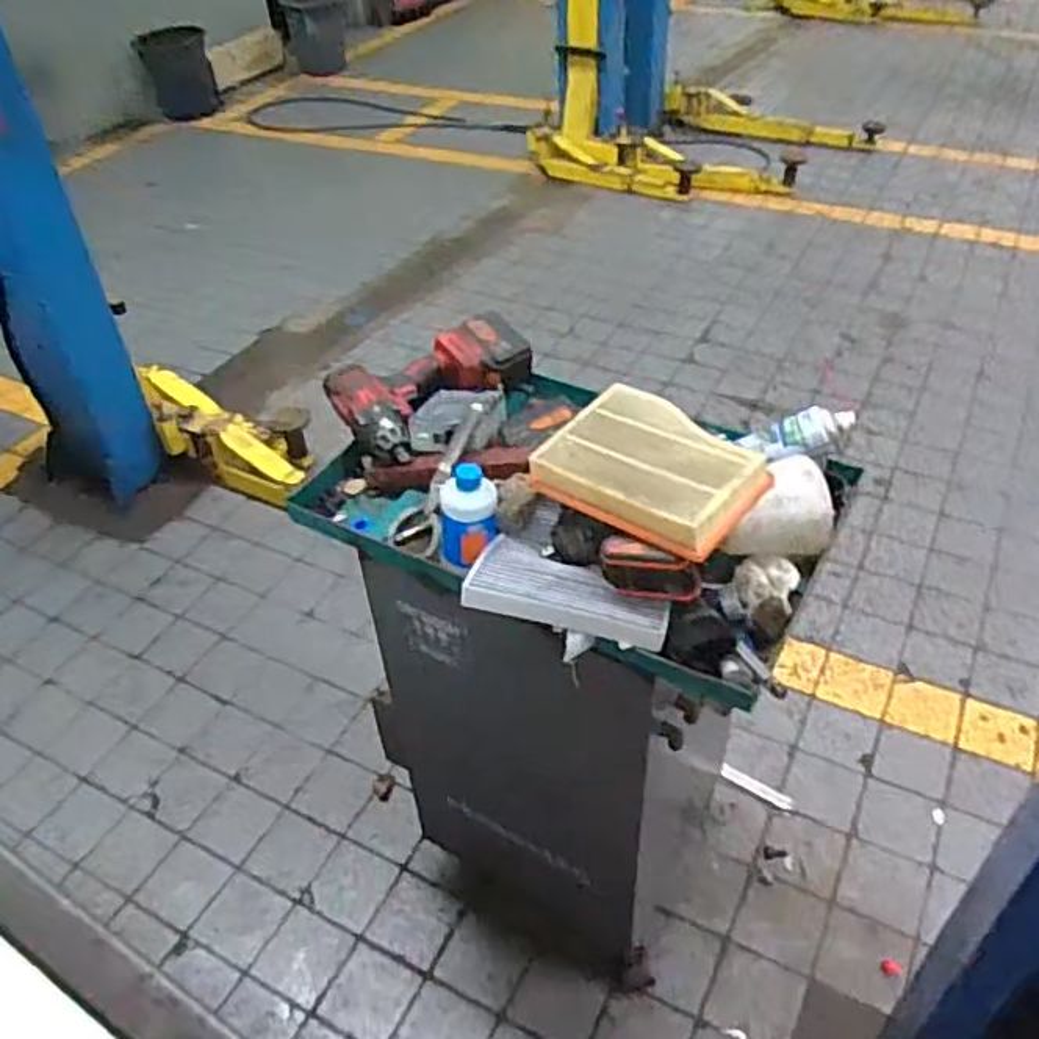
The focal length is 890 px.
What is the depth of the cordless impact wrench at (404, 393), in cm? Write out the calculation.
Edges: (353, 439), (517, 331)
Actual size across the view ~ 29.4 cm
Size in the image = sqrt((517 - 353)**2 + (439 - 331)**2) = 196 px
Distance = focal length * actual size / size in the image = 890 * 29.4 / 196 = 133.5 cm
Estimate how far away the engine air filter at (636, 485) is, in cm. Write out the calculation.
Edges: (560, 427), (732, 528)
Actual size across the view ~ 23.0 cm
Size in the image = sqrt((732 - 560)**2 + (528 - 427)**2) = 199 px
Distance = focal length * actual size / size in the image = 890 * 23.0 / 199 = 102.9 cm
